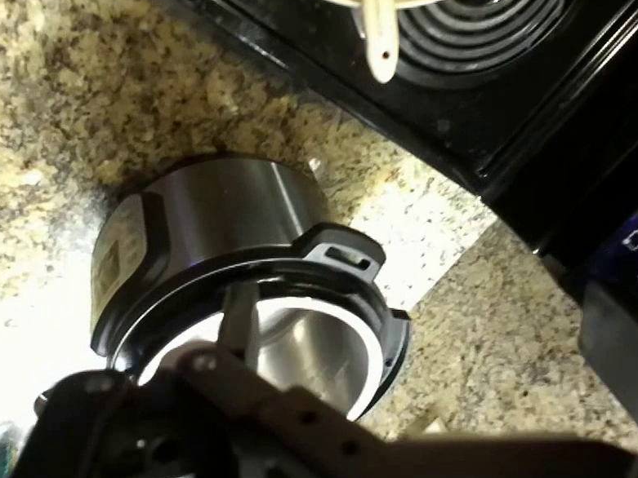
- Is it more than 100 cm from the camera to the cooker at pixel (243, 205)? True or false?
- False.
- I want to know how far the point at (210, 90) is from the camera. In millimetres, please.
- Estimated at 536 mm.
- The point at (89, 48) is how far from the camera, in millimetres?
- Depth: 487 mm.
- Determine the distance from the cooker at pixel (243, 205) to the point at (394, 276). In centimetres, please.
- 31.6 cm or so.
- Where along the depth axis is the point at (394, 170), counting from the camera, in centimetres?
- I'd estimate 64.7 cm.
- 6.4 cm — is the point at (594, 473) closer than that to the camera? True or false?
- False.
